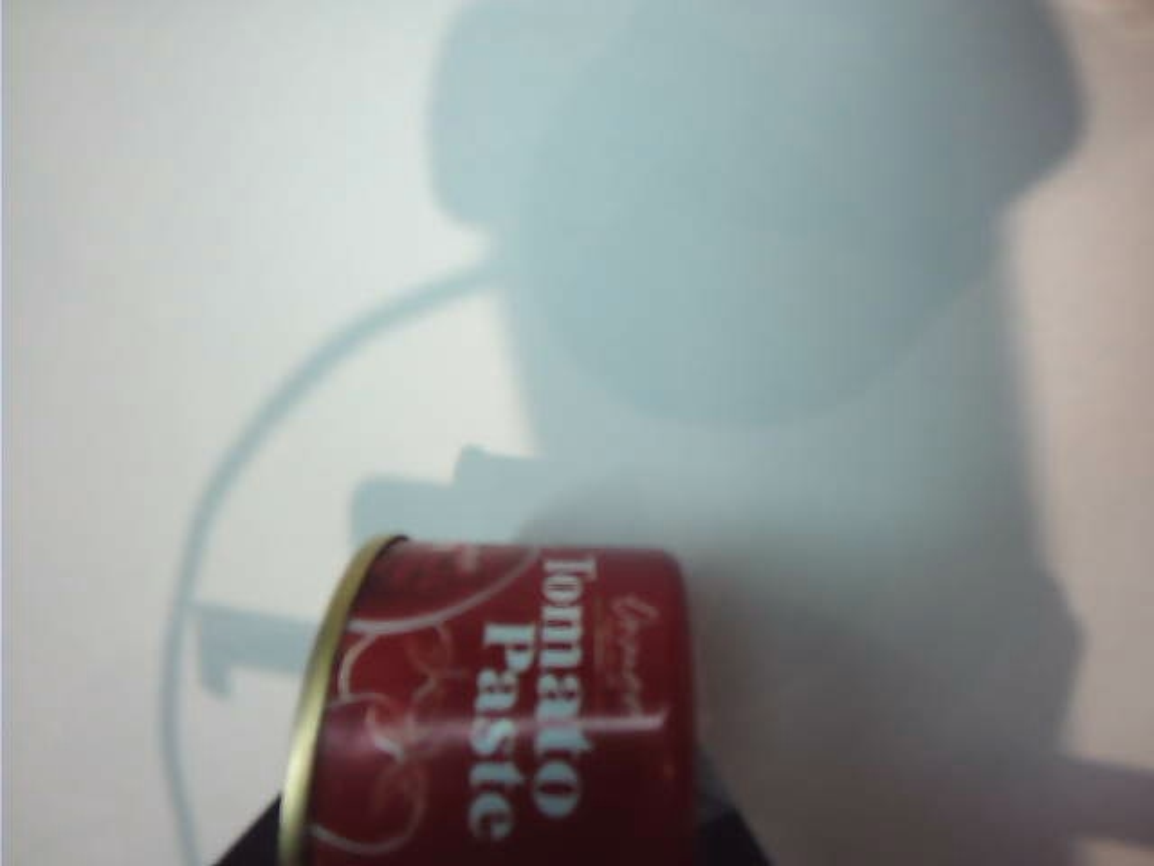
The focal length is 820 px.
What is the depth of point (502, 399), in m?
0.12
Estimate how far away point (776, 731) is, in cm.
12.4
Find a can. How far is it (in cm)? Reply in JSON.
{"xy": [494, 713], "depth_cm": 7.4}
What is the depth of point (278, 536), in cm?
14.3
